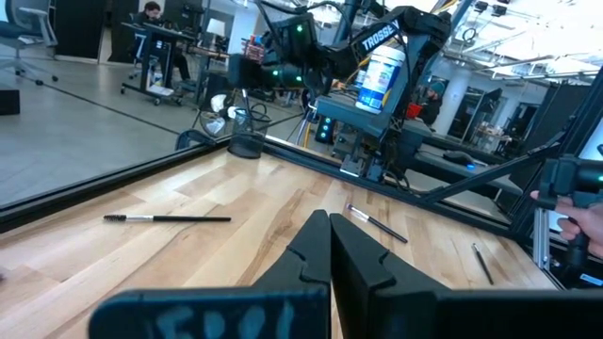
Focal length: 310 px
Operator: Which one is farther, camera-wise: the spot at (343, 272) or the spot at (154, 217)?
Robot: The spot at (154, 217).
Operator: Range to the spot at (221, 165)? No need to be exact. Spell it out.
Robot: Four hundred seventy-seven millimetres.
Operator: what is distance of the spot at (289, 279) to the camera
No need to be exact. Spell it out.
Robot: Sixty-one millimetres.
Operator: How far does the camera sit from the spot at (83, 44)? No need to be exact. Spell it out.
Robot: Three thousand four hundred forty millimetres.
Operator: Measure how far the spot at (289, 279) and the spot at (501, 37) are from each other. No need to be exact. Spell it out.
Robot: Four thousand forty-four millimetres.
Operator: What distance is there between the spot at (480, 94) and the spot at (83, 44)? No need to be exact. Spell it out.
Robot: Four thousand three hundred sixty-four millimetres.
